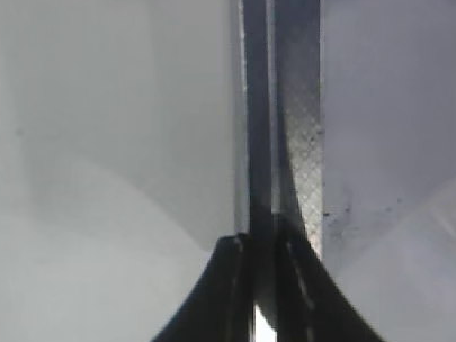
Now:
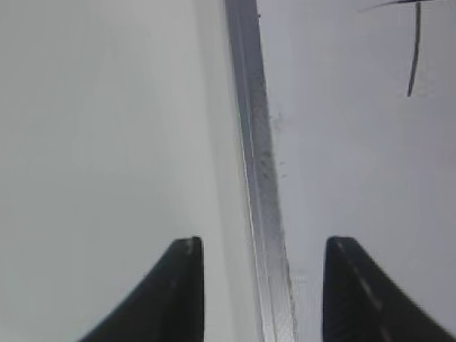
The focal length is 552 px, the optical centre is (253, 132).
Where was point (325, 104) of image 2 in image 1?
[445, 167]
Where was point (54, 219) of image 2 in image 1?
out of view
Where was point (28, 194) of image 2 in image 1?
out of view
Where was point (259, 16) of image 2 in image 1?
out of view
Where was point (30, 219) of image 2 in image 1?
out of view
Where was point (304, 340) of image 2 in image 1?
out of view
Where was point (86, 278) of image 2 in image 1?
out of view
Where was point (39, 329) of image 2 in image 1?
out of view
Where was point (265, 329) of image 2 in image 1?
out of view
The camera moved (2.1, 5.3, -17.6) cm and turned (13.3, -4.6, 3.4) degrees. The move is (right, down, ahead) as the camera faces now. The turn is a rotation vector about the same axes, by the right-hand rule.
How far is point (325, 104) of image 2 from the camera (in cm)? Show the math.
Match in image 1: (445, 167)
Lens distortion: small
Without the rotation = (445, 167) rotated by (-13.3, 4.6, -3.4) degrees = (511, 289)
Disparity in x = 511 - 325 = 186 px
Pixels from centre = 511 - 253 = 258 px
Depth = (focal length * move right - pixels from centre * move ahead) / disparity = (552 * 2.1 - 258 * (-17.6)) / 186 = (1159.2 - (-4540.8)) / 186 = 5700 / 186 = 30.6 cm
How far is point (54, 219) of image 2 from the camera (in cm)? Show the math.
Match in image 1: out of view, so can't triangulate
Estimated depth ≈ 30.9 cm
